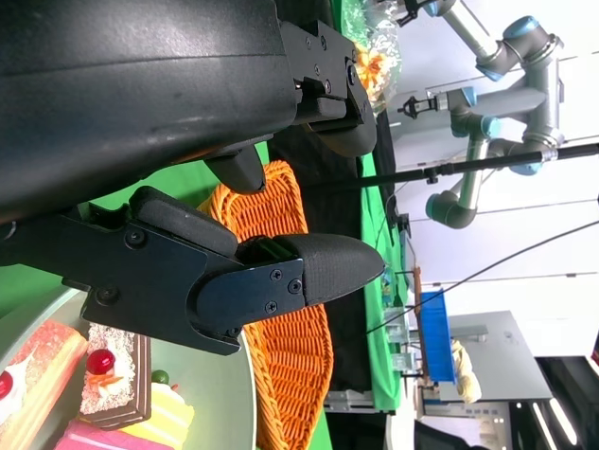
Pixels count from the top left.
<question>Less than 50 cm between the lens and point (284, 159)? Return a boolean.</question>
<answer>false</answer>
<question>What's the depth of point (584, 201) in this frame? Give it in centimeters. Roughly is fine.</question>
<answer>Around 182 cm.</answer>
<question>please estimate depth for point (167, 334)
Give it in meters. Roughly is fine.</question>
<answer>It's roughly 0.08 m from the lens.</answer>
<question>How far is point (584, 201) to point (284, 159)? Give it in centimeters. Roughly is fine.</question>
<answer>About 173 cm apart.</answer>
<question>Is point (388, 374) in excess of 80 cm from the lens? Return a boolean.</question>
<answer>true</answer>
